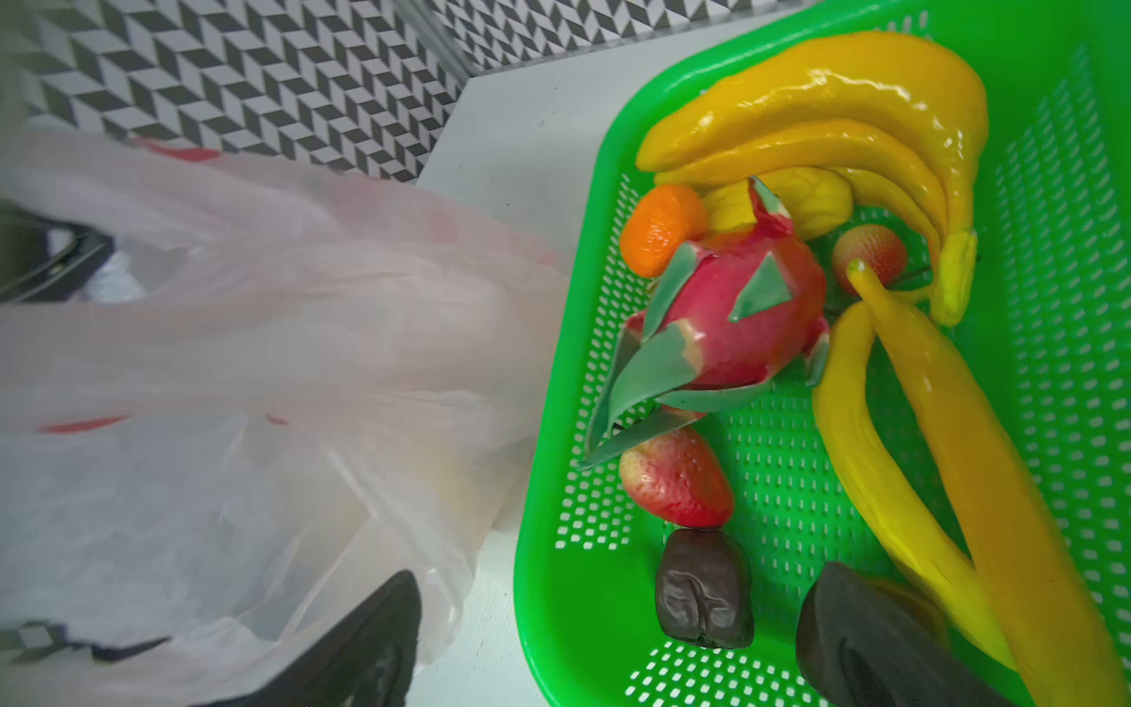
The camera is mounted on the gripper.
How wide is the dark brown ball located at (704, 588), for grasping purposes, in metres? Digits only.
0.049
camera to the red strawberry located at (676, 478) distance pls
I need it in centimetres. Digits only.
23.2
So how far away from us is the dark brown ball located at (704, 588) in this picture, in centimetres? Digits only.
20.7
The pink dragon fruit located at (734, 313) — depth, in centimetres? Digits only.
19.4
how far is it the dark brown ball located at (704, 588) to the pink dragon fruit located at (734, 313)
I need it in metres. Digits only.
0.134
